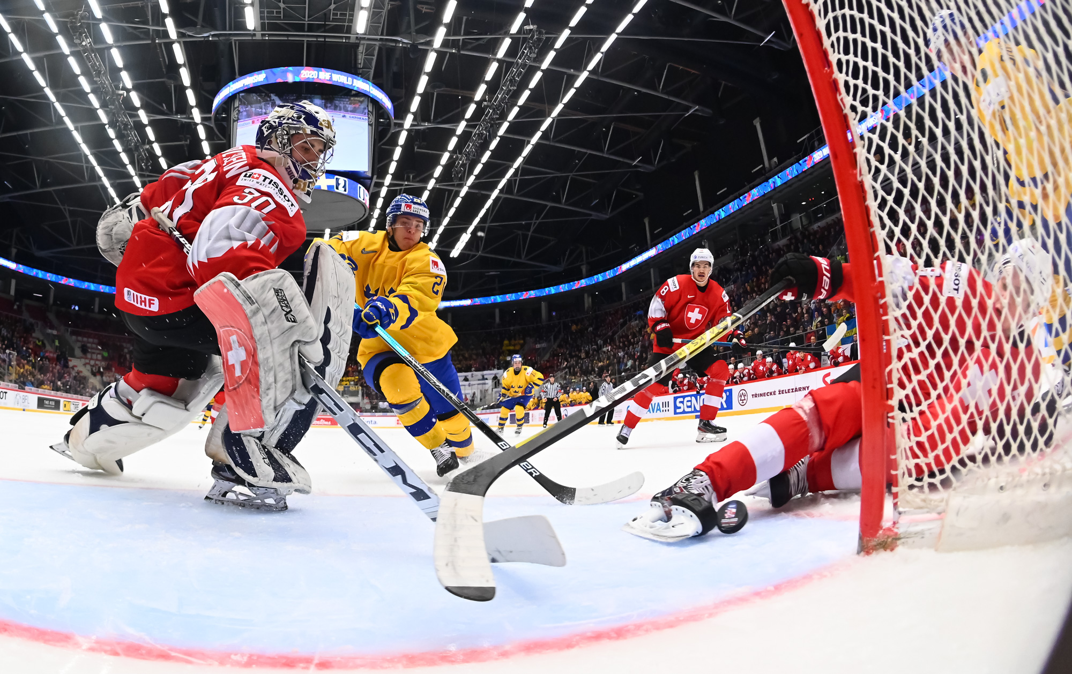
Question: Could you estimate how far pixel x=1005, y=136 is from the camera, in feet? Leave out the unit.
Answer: 6.0

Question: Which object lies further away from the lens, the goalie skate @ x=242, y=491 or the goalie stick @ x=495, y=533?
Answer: goalie skate

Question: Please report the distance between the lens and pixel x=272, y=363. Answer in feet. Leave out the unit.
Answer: 7.9

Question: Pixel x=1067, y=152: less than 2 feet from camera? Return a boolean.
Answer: False

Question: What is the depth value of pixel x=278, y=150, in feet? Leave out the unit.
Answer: 9.4

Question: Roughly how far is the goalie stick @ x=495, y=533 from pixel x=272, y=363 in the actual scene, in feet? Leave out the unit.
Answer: 3.3

